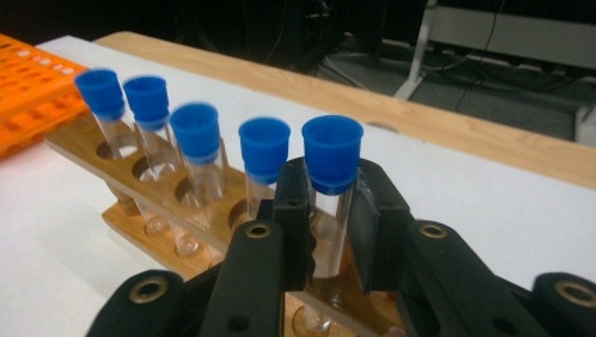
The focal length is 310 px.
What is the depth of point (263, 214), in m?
0.083
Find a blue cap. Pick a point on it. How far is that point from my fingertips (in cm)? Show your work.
Where the fingertips would meet: at (321, 186), depth ≈ 11.2 cm
Blue cap: at (332, 132), depth ≈ 7.4 cm
Forward = object depth - fingertip depth = 7.4 - 11.2 = -3.8 cm
Right of the fingertips ≈ 0.0 cm
Down from the fingertips ≈ -1.5 cm
Straight-line distance = sqrt(forward^2 + right^2 + down^2) = sqrt((-3.8)^2 + 0.0^2 + (-1.5)^2) = 4.1 cm
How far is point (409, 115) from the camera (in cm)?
35.7
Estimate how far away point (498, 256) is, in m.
0.201
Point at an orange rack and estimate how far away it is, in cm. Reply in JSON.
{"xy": [42, 101], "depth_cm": 28.6}
